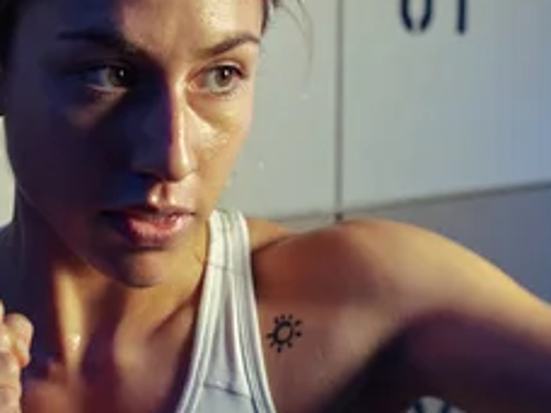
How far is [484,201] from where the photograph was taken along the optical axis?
1455 millimetres

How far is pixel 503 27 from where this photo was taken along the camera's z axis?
4.74 ft

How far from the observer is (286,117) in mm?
1256

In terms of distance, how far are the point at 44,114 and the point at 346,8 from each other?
56 cm

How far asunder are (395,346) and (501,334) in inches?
3.0

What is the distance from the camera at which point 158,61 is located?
780mm

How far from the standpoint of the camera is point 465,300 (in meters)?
0.87

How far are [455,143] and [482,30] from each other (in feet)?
0.41

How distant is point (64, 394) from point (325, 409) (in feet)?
0.58

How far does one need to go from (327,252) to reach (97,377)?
178 millimetres

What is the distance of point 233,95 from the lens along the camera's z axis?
82 centimetres

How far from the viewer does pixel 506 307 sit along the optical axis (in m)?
0.86

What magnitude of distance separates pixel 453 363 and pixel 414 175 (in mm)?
537

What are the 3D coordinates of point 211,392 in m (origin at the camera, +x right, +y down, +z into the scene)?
(-0.04, 0.12, 0.85)

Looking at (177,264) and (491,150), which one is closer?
(177,264)

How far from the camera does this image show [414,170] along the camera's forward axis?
1.38m

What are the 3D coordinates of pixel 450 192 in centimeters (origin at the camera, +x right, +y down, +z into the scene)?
(19, -2, 142)

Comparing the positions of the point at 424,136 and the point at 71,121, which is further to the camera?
the point at 424,136

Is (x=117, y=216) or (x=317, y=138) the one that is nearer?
(x=117, y=216)

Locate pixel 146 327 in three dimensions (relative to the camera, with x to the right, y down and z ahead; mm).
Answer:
(-89, 83, 899)

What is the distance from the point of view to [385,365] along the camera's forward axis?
0.90 meters
